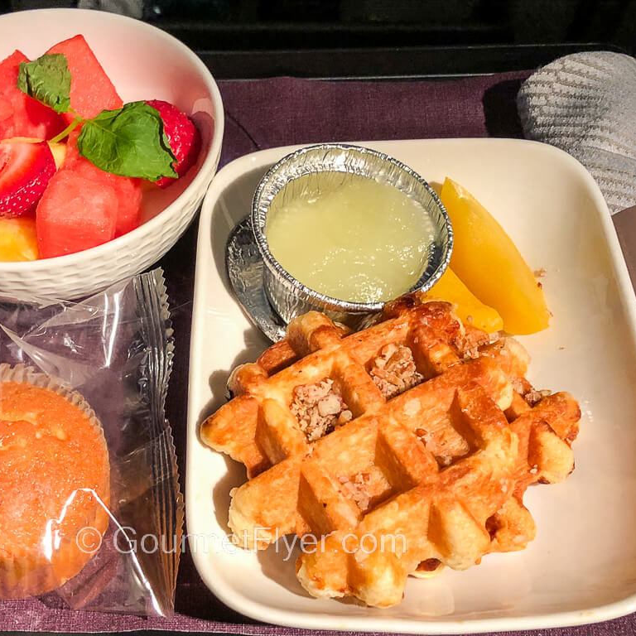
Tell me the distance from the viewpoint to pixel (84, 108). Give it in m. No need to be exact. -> The distance from the camera to pixel (84, 108) is 0.31m.
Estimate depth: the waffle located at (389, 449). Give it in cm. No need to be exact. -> Along the camera's viewing axis, the waffle located at (389, 449) is 25cm out.
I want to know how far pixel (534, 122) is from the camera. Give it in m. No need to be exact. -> From the lens, pixel (534, 122) is about 0.36m away.
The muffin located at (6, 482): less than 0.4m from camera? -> yes
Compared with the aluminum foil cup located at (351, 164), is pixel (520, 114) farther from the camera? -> yes
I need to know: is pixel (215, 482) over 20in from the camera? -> no
